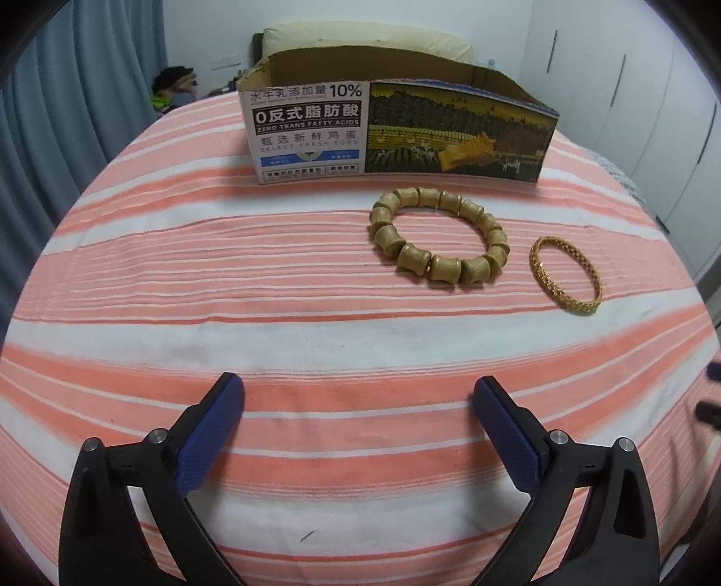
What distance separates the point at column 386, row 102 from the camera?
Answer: 15.8 centimeters
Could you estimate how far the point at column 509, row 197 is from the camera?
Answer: 20.7 centimeters
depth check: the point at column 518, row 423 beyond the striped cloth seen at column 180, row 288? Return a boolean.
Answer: false
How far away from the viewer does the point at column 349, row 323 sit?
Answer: 13.1 centimeters
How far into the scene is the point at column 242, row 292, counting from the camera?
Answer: 13.8 centimeters
